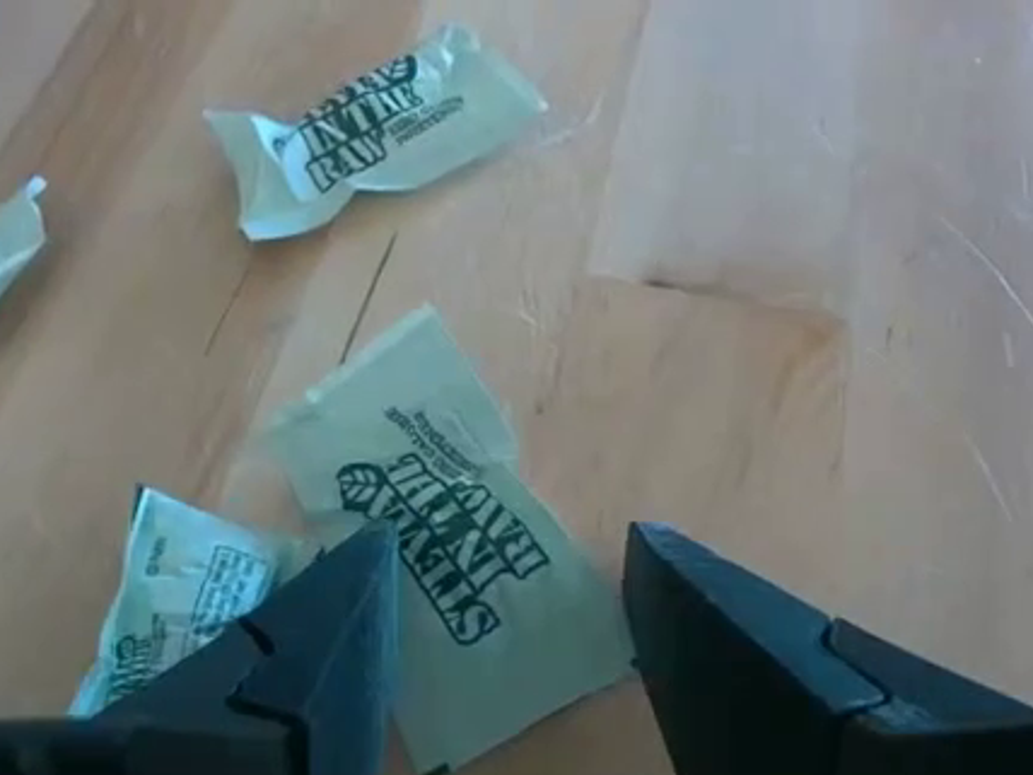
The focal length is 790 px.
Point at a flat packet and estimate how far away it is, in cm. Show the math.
Location: (411, 472)
Endpoints: (343, 365), (539, 720)
Span in the image = sqrt((539 - 343)**2 + (720 - 365)**2) = 406 px
Real span ~ 6.1 cm
Depth = focal length * real span / span in the image = 790 * 6.1 / 406 = 11.9 cm
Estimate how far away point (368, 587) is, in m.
0.09
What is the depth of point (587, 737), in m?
0.10
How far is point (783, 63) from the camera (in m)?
0.15
